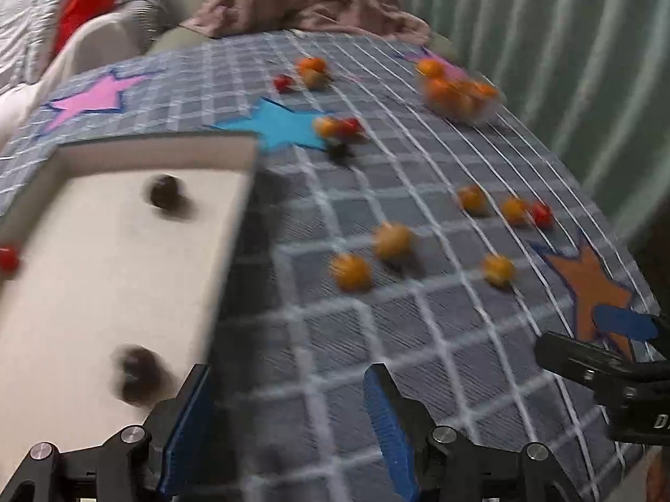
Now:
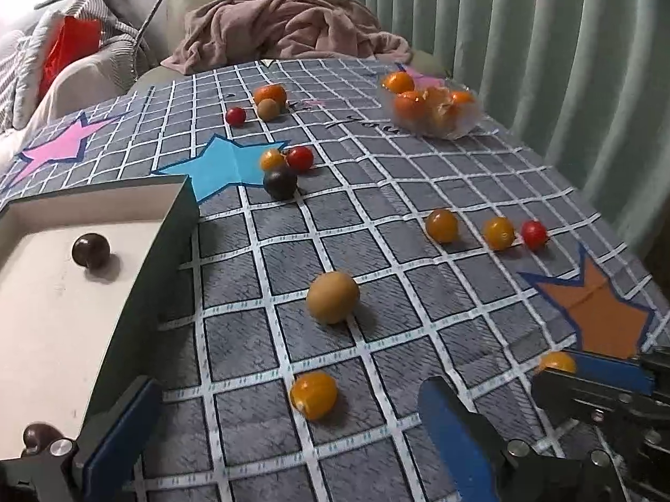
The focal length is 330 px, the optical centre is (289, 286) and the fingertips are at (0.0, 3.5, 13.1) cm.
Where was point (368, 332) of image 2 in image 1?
[416, 273]
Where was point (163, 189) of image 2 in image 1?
[234, 141]
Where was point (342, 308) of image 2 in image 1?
[403, 251]
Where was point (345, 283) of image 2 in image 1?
[406, 232]
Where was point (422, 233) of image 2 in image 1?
[455, 203]
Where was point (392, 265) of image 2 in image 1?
[432, 224]
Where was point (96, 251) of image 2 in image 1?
[171, 192]
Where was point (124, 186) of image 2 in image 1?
[188, 136]
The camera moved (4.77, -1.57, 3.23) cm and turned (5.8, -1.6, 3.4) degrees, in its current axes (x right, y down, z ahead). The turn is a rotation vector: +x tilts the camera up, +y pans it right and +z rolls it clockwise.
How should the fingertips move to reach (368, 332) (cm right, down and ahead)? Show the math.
In image 1: (416, 273)
Lens distortion: too large to triangulate
Depth: about 16.5 cm
Right of the camera = (x - centre x) * depth / focal length = (368 - 289) * 16.5 / 330 = 4.0 cm
Down from the camera = (y - centre y) * depth / focal length = (332 - 286) * 16.5 / 330 = 2.3 cm
From the fingertips = (right, down, depth) - fingertips = (4.0, 2.3, 16.5) - (0.0, 3.5, 13.1) = (4.0, -1.2, 3.4) cm
Would the fingertips close on that exact spot? no
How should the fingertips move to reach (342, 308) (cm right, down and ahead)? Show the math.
In image 1: (403, 251)
Lens distortion: too large to triangulate
Depth: about 15.8 cm
Right of the camera = (x - centre x) * depth / focal length = (342 - 289) * 15.8 / 330 = 2.5 cm
Down from the camera = (y - centre y) * depth / focal length = (308 - 286) * 15.8 / 330 = 1.1 cm
From the fingertips = (right, down, depth) - fingertips = (2.5, 1.1, 15.8) - (0.0, 3.5, 13.1) = (2.5, -2.4, 2.7) cm
Would the fingertips close on that exact spot? no
